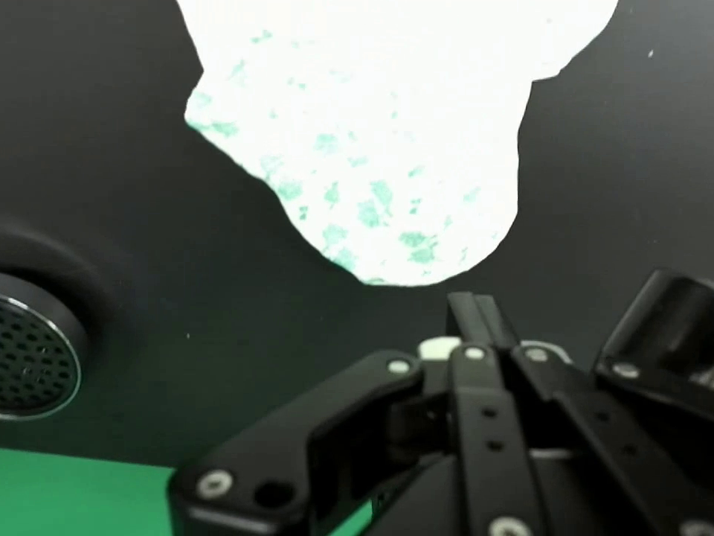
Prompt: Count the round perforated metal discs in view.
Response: One

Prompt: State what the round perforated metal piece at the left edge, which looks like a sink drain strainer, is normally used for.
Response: It lets water drain away while catching bits of debris.

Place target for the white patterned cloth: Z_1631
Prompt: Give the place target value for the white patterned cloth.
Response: Z_1631

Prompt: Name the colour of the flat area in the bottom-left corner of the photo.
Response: Green

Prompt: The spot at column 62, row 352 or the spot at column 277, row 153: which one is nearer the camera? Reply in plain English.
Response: The spot at column 277, row 153 is closer to the camera.

